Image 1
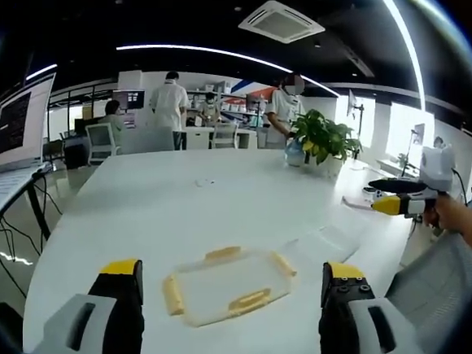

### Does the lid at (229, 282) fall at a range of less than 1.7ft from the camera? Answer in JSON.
{"answer": true}

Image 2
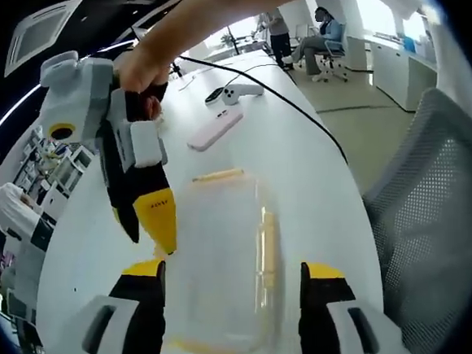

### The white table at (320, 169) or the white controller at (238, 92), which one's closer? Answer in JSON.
{"answer": "white table"}

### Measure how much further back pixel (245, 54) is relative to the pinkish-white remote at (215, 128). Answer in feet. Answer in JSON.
{"answer_ft": 2.8}

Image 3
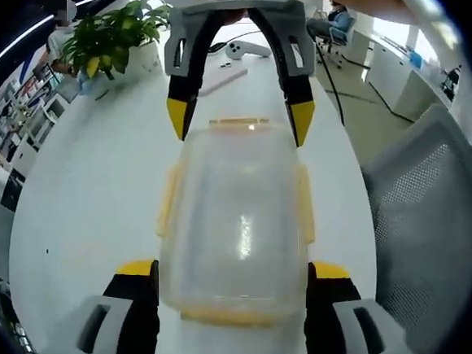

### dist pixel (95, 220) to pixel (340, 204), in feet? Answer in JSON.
{"answer_ft": 1.2}

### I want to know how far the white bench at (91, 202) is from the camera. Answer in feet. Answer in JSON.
{"answer_ft": 0.7}

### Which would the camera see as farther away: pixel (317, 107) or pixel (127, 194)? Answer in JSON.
{"answer": "pixel (317, 107)"}

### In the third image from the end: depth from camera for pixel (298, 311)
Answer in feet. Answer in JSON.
{"answer_ft": 0.6}

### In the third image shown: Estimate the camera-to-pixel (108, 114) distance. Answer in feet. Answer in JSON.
{"answer_ft": 1.2}

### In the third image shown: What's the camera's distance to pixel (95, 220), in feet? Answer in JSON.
{"answer_ft": 0.7}

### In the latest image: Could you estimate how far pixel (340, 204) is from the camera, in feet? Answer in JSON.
{"answer_ft": 0.6}

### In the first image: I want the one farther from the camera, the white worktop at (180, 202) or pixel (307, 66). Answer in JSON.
{"answer": "pixel (307, 66)"}

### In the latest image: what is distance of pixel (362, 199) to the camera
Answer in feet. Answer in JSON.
{"answer_ft": 0.6}

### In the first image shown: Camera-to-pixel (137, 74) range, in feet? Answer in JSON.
{"answer_ft": 14.1}

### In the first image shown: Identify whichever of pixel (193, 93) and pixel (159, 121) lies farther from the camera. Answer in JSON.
{"answer": "pixel (193, 93)"}

